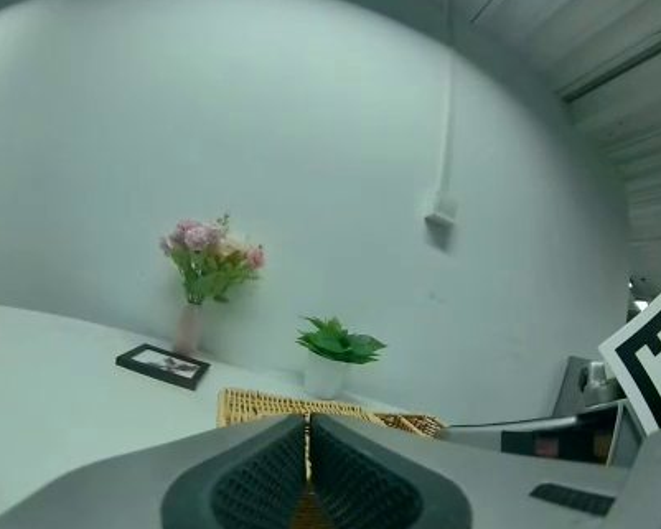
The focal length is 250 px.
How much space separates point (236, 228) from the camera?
2.051 ft

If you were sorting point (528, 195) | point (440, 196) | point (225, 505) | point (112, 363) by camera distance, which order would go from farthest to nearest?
point (528, 195), point (440, 196), point (112, 363), point (225, 505)

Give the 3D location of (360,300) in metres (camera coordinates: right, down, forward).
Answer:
(0.084, 0.102, 0.698)

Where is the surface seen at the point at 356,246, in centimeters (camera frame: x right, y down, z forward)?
(7.5, -5.2, 71.0)

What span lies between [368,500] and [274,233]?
2.077ft

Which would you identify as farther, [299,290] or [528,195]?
[528,195]

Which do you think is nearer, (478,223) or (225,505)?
(225,505)

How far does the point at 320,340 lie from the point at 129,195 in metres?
0.639

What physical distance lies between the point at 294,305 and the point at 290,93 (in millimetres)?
650

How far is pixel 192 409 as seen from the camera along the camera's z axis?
30.3 cm

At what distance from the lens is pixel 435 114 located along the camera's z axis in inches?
33.60

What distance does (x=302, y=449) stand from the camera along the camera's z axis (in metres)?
0.089

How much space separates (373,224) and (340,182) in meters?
0.156

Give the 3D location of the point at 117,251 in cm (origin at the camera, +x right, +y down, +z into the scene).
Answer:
(-56.3, -5.0, 53.6)

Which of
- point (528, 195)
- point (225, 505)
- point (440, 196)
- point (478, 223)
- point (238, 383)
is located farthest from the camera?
point (528, 195)

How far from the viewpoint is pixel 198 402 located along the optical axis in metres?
0.330

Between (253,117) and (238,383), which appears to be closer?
(238,383)

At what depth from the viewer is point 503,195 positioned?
2.993 ft

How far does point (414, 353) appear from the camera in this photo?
73.2cm

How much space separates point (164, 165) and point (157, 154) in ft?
0.151

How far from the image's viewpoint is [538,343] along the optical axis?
3.009 feet

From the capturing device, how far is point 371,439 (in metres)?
0.076

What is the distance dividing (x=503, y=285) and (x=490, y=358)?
279mm
